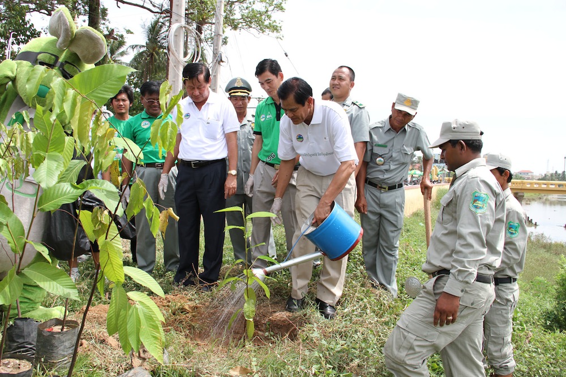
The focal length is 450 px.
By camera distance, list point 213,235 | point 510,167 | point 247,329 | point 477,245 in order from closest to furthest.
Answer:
point 477,245
point 247,329
point 510,167
point 213,235

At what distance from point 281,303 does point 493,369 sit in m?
1.67

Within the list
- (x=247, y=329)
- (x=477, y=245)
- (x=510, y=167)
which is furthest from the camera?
(x=510, y=167)

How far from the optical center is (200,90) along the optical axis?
13.0ft

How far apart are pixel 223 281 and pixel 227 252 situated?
3.07 m

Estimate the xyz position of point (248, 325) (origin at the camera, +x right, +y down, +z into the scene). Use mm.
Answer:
(-216, 853, 2781)

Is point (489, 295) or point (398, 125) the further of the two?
point (398, 125)

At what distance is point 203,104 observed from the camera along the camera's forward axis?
4070 mm

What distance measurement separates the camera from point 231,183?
396 cm

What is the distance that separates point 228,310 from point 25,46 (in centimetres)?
224

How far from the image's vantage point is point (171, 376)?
2.45 m

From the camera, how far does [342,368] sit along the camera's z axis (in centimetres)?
285

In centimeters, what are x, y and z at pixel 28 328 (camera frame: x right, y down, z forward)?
(-130, 71, 228)

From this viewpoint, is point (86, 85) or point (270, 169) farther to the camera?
point (270, 169)

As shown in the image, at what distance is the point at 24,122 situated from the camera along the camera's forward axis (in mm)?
2371

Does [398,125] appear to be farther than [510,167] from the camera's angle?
Yes

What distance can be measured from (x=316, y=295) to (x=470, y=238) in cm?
179

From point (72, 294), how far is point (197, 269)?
9.19 ft

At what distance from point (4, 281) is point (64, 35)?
4.70ft

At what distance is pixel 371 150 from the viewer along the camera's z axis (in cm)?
430

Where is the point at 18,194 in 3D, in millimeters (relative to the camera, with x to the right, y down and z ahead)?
(-1342, 29, 2273)

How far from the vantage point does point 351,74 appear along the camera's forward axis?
4586 millimetres

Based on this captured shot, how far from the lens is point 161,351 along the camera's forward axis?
1440 millimetres
